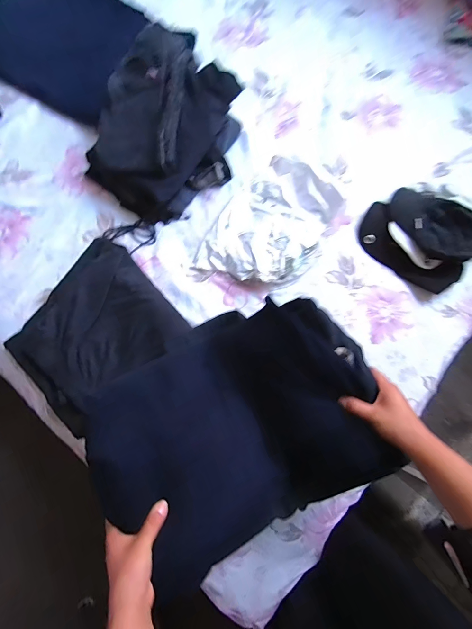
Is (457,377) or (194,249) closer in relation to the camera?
(194,249)

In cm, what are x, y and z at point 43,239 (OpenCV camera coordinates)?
(-47.7, -18.5, 72.6)

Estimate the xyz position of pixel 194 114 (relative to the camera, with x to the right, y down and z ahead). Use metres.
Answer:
(-0.093, -0.450, 0.656)

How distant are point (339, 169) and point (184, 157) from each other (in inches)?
16.14

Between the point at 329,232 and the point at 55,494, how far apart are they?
1766mm

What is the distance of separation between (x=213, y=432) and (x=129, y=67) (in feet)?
2.59

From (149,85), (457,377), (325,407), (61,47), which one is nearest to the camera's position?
(325,407)

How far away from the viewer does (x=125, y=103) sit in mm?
666

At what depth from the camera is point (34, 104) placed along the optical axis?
2.668 ft

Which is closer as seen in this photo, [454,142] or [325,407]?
[325,407]

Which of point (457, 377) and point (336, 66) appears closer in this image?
point (336, 66)

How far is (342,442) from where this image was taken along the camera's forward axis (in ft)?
1.53

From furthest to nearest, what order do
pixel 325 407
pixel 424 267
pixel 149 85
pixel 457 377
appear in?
pixel 457 377
pixel 424 267
pixel 149 85
pixel 325 407

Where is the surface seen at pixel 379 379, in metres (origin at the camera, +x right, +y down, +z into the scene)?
(0.223, 0.101, 0.454)

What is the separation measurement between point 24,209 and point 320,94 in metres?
0.88

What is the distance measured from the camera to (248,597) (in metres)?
0.60

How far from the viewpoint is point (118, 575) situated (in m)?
0.36

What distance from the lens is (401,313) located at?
2.366 feet

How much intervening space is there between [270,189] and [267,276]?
234mm

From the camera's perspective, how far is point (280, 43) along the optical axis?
35.18 inches

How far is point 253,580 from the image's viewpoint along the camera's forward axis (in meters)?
0.60

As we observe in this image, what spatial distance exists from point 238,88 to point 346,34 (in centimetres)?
56.7

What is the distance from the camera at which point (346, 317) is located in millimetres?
703
